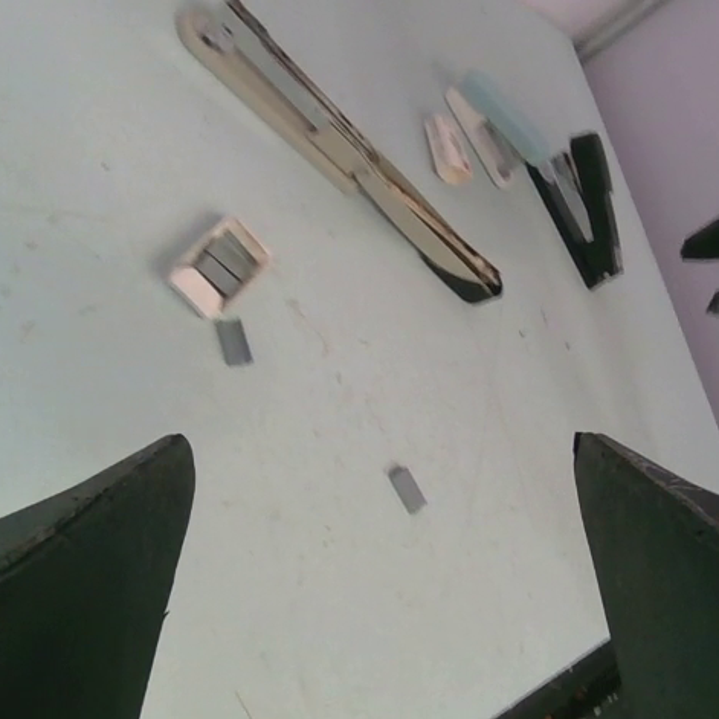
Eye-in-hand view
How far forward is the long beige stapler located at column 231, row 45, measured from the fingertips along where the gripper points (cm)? 33.7 centimetres
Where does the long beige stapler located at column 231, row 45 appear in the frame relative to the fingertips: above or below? above
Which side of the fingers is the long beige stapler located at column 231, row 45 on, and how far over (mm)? 97 millimetres to the left
